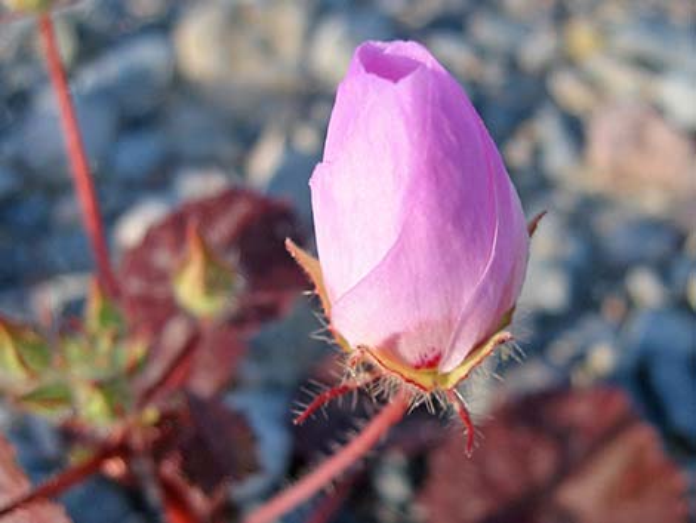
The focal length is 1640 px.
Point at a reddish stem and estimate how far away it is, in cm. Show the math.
Position in the image: (77, 154)
Opposite edges: (42, 15), (110, 294)
Size in pixels = sqrt((110 - 42)^2 + (294 - 15)^2) = 287 px
Physical size ≈ 2.8 cm
Distance = focal length * physical size / size in pixels = 1640 * 2.8 / 287 = 16.0 cm
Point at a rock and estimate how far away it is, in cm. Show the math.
Position in the image: (51, 138)
Opposite edges: (18, 153), (116, 114)
Size in pixels = sqrt((116 - 18)^2 + (153 - 114)^2) = 105 px
Physical size ≈ 1.4 cm
Distance = focal length * physical size / size in pixels = 1640 * 1.4 / 105 = 21.9 cm
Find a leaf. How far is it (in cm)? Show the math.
Position in the image: (234, 246)
Opposite edges: (148, 374), (271, 200)
Size in pixels = sqrt((271 - 148)^2 + (374 - 200)^2) = 213 px
Physical size ≈ 2.2 cm
Distance = focal length * physical size / size in pixels = 1640 * 2.2 / 213 = 16.9 cm
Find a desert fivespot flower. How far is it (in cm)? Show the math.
Position in the image: (415, 225)
Opposite edges: (391, 42), (468, 427)
Size in pixels = sqrt((468 - 391)^2 + (427 - 42)^2) = 393 px
Physical size ≈ 2.8 cm
Distance = focal length * physical size / size in pixels = 1640 * 2.8 / 393 = 11.7 cm
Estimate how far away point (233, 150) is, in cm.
22.6
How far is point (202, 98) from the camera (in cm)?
23.6
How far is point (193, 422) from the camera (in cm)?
14.7
